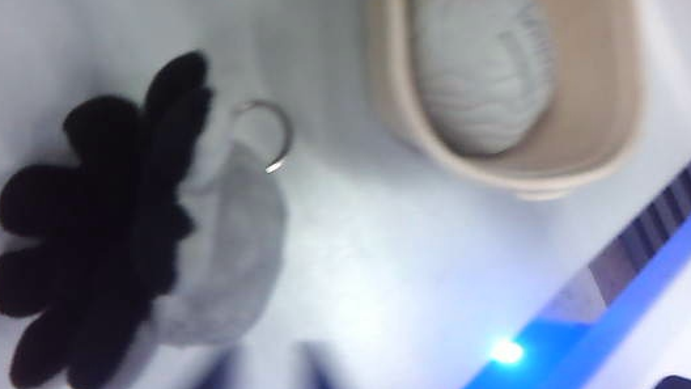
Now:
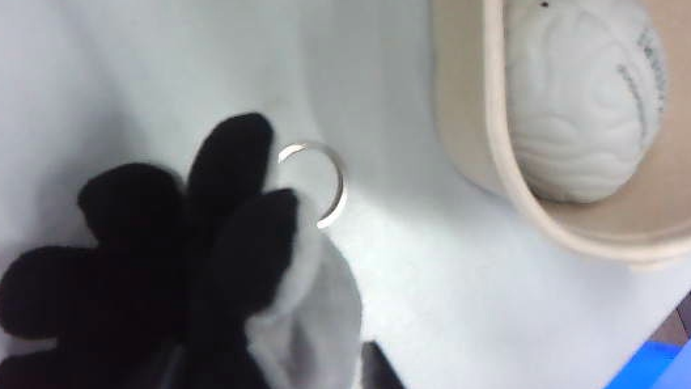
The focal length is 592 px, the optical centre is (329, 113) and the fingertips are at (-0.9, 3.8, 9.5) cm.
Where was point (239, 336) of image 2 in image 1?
[170, 196]
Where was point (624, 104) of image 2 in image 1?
[507, 63]
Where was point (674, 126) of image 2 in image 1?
[566, 95]
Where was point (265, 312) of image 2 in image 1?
[188, 176]
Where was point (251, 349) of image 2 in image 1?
[179, 203]
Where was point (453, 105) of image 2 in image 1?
[375, 70]
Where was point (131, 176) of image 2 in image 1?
[103, 104]
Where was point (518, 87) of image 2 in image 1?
[423, 52]
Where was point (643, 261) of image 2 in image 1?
[531, 190]
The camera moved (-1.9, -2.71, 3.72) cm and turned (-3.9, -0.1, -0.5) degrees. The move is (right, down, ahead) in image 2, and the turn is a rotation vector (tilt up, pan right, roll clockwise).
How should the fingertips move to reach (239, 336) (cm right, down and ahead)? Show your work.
Same point in image 1: (170, 196)
Lens distortion: small
Without the rotation = (170, 196) rotated by (3.9, 0.1, 0.5) degrees = (172, 154)
Parallax in y = 154 - 336 = -182 px
Pixels from centre = 154 - 113 = 41 px
Depth = (focal length · move down - pixels from centre · move ahead) / parallax = (592 · (-2.71) - 41 · 3.72) / (-182) = (-1604.32 - 152.52) / (-182) = -1756.84 / (-182) = 9.7 cm
Right of the camera = (x - centre x) · depth / focal length = (239 - 329) · 9.7 / 592 = -1.5 cm
Down from the camera = (y - centre y) · depth / focal length = (336 - 113) · 9.7 / 592 = 3.7 cm
Offset = (right, down, depth) - fingertips = (-1.5, 3.7, 9.7) - (-0.9, 3.8, 9.5) = (-0.6, -0.1, 0.2) cm
Is that point where the fingertips would close? yes
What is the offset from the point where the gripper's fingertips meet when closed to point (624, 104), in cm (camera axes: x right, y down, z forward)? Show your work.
Same point in image 1: (507, 63)
Lens distortion: small
Without the rotation = (507, 63) rotated by (3.9, 0.1, 0.5) degrees = (510, 24)
Parallax in x = 510 - 624 = -114 px
Pixels from centre = 510 - 329 = 181 px
Depth = (focal length · move right - pixels from centre · move ahead) / parallax = (592 · (-1.9) - 181 · 3.72) / (-114) = (-1124.8 - 673.32) / (-114) = -1798.12 / (-114) = 15.8 cm
Right of the camera = (x - centre x) · depth / focal length = (624 - 329) · 15.8 / 592 = 7.9 cm
Down from the camera = (y - centre y) · depth / focal length = (104 - 113) · 15.8 / 592 = -0.2 cm
Offset = (right, down, depth) - fingertips = (7.9, -0.2, 15.8) - (-0.9, 3.8, 9.5) = (8.8, -4.0, 6.3) cm
Is that point where the fingertips would close? no
